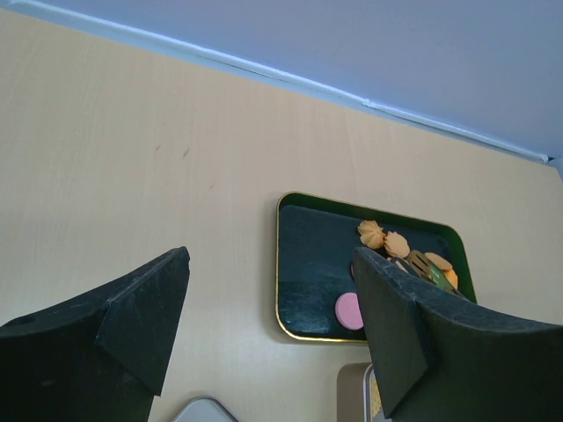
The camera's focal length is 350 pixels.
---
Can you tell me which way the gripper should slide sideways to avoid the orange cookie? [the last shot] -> Left
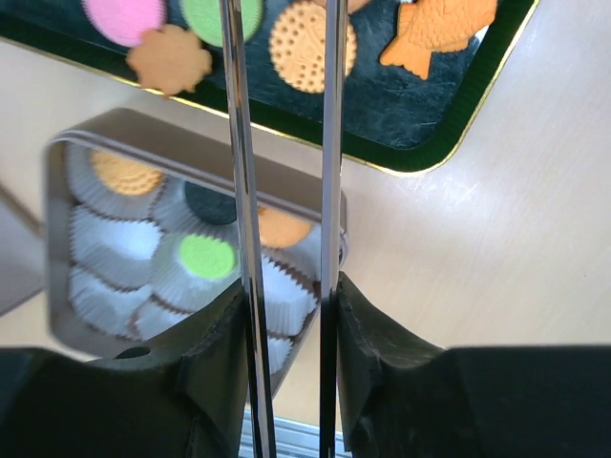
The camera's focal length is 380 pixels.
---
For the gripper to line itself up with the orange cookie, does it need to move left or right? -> Left
